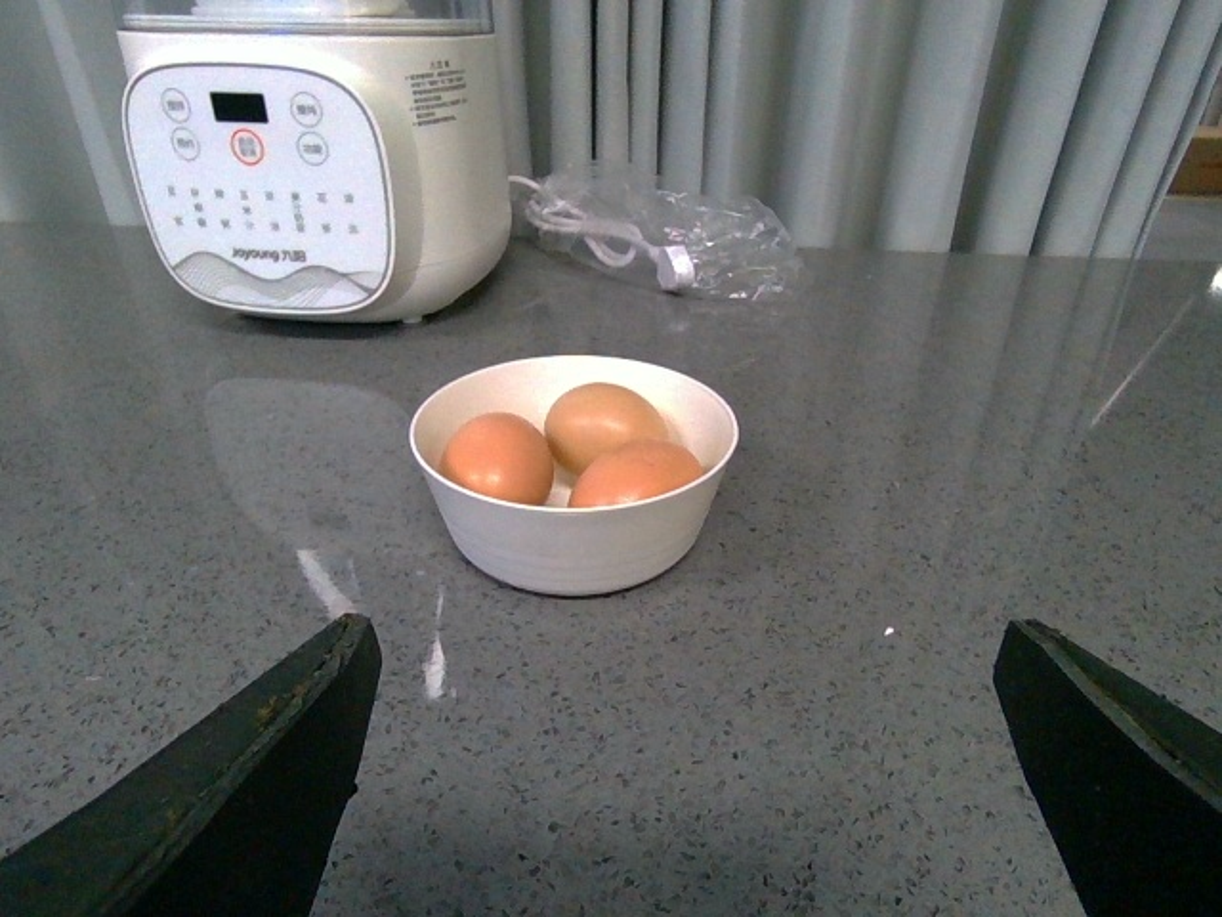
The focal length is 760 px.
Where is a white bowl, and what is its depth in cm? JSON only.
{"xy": [554, 549], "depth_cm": 24.2}
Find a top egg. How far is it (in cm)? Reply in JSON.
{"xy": [596, 419], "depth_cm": 29.3}
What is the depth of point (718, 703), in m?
0.23
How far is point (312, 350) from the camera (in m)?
0.45
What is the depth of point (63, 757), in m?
0.21
